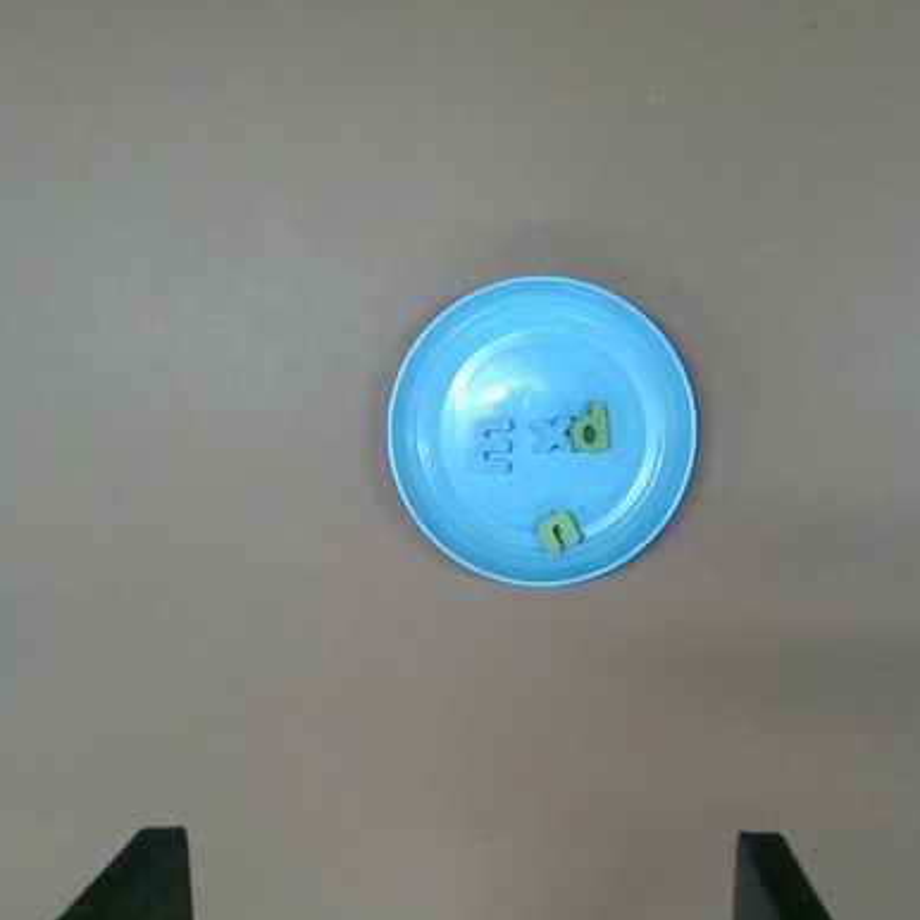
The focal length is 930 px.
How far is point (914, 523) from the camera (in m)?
0.618
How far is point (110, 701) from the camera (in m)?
0.659
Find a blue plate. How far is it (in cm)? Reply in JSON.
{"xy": [542, 434], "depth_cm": 61.4}
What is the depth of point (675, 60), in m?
0.586
